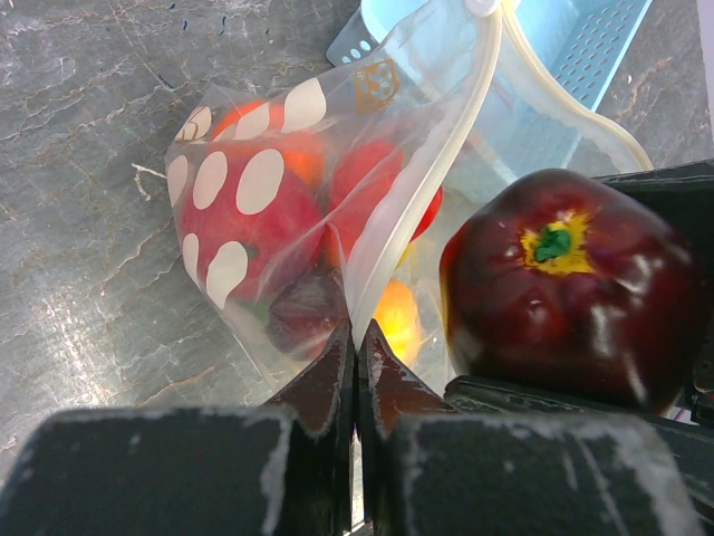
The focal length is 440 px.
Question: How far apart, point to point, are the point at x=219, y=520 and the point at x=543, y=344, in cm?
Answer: 9

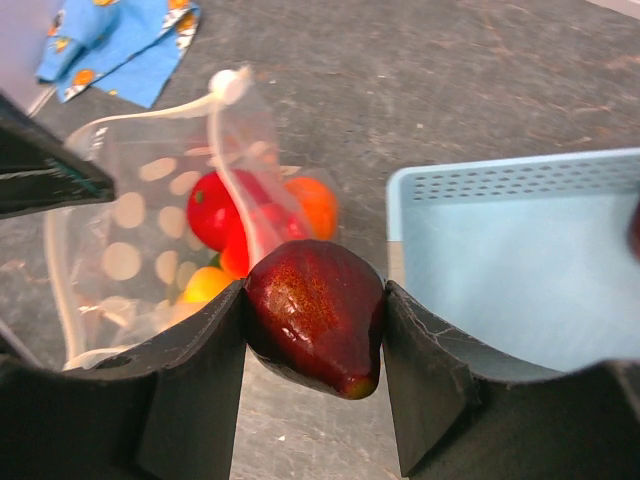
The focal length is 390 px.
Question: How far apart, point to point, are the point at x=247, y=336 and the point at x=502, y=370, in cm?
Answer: 8

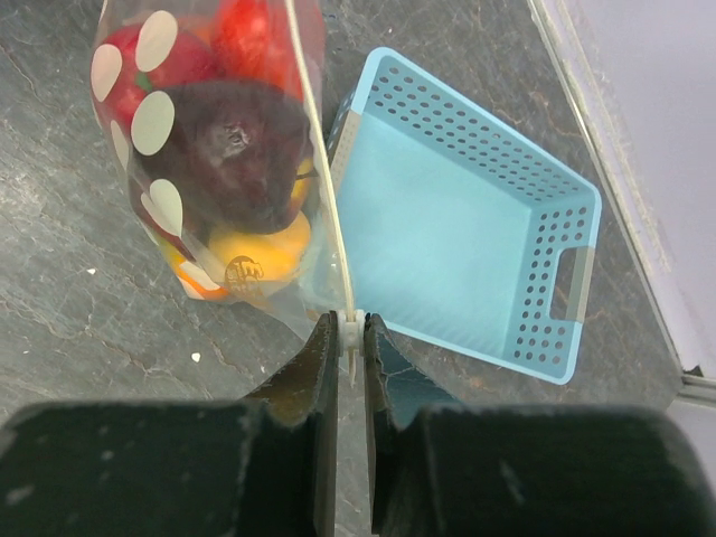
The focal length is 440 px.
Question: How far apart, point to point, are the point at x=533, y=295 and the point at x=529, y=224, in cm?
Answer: 9

